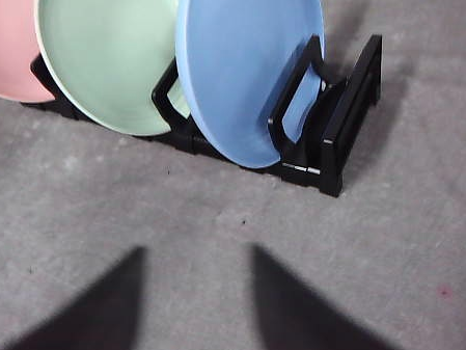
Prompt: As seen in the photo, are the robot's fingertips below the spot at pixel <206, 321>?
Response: no

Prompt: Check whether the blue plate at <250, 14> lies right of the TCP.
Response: yes

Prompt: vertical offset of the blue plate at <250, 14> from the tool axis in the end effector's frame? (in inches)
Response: 1.4 inches up

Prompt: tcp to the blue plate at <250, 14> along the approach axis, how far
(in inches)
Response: 11.9 inches

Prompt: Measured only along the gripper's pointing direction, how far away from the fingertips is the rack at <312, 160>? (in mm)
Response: 260 millimeters

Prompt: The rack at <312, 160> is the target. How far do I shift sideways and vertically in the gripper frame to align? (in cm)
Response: 9.9 centimeters right; 8.1 centimeters down

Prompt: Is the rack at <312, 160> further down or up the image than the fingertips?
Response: up

